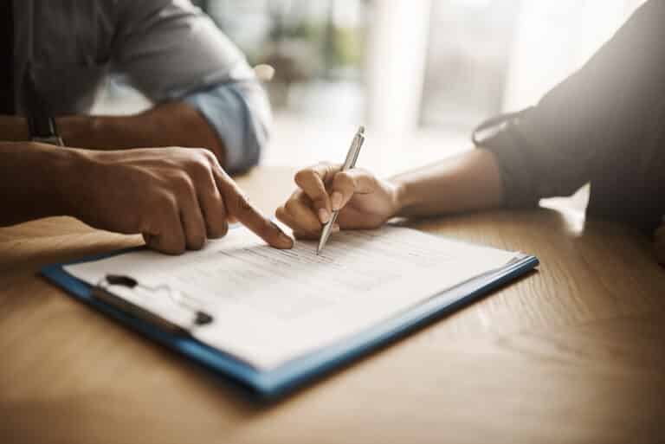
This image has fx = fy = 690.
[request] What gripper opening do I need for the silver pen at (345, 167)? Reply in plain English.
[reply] The physical width of the silver pen at (345, 167) comes out to 0.3 inches.
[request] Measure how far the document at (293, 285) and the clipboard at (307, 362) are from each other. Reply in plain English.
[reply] Straight-line distance, the document at (293, 285) to the clipboard at (307, 362): 4.2 inches.
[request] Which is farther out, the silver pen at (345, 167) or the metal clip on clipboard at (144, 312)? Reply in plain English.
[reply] As for the silver pen at (345, 167) and the metal clip on clipboard at (144, 312), the farther away is the silver pen.
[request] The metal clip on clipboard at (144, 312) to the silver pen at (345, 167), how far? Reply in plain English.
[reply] The metal clip on clipboard at (144, 312) and the silver pen at (345, 167) are 11.4 inches apart.
